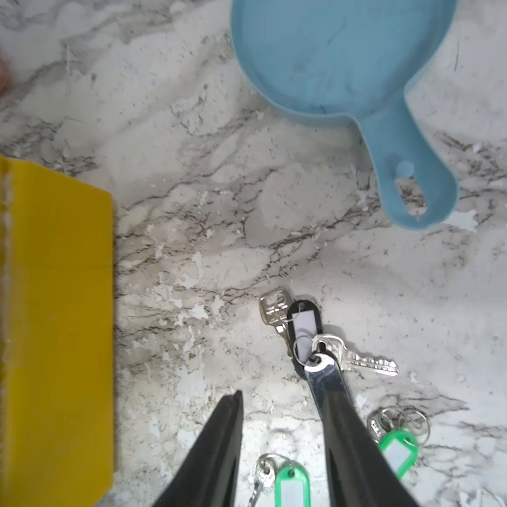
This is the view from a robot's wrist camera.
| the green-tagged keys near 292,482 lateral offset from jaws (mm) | right 10 |
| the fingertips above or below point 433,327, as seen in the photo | below |
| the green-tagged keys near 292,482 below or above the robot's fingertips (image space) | below |
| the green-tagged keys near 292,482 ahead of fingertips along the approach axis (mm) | 38 |
